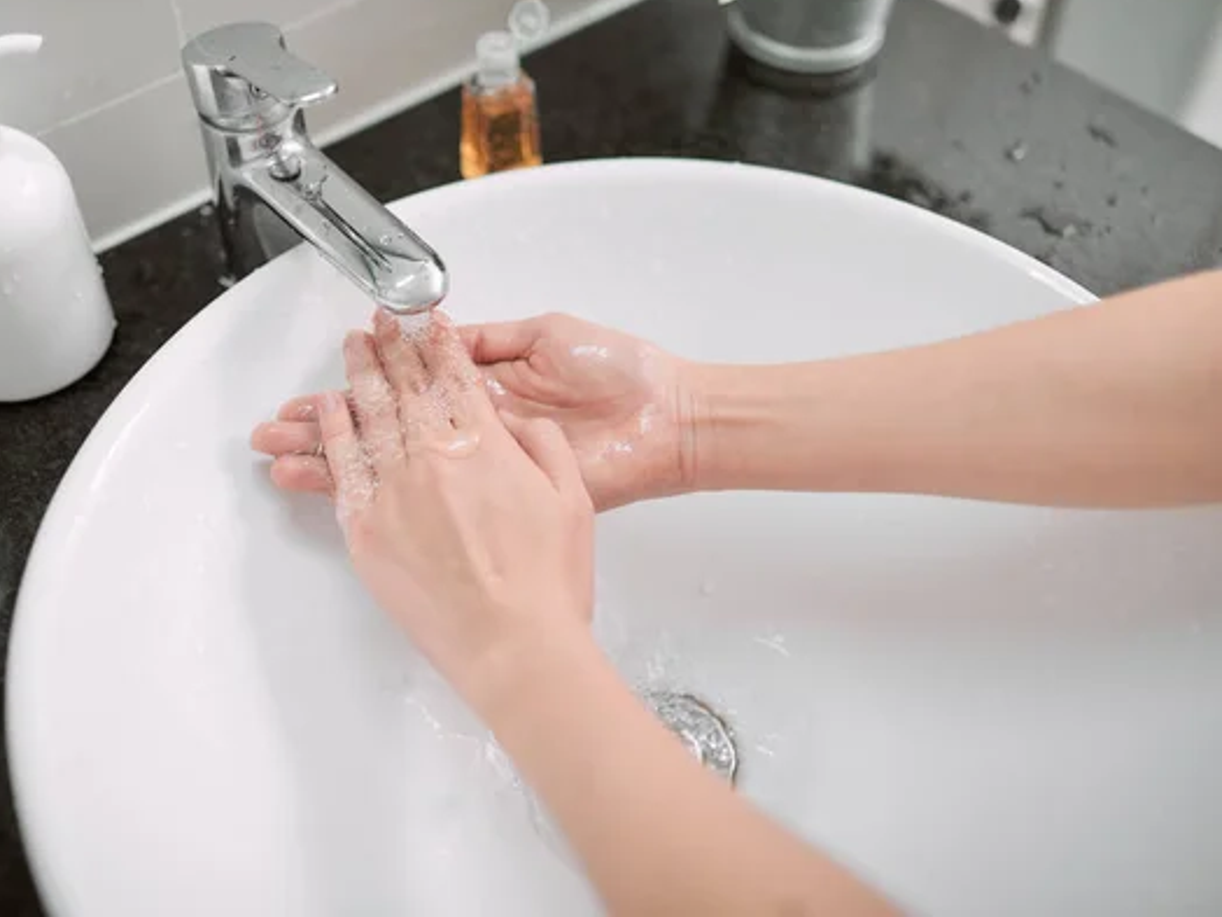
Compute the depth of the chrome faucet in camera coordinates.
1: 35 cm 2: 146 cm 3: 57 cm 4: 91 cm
4
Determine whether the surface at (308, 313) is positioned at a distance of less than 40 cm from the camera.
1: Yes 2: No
2
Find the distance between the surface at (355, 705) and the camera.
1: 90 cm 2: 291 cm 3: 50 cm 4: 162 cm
1
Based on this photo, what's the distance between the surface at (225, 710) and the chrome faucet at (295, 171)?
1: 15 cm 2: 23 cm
2
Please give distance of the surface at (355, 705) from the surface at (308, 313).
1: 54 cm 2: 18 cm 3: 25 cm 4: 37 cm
2
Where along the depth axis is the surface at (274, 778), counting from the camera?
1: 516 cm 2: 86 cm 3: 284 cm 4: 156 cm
2
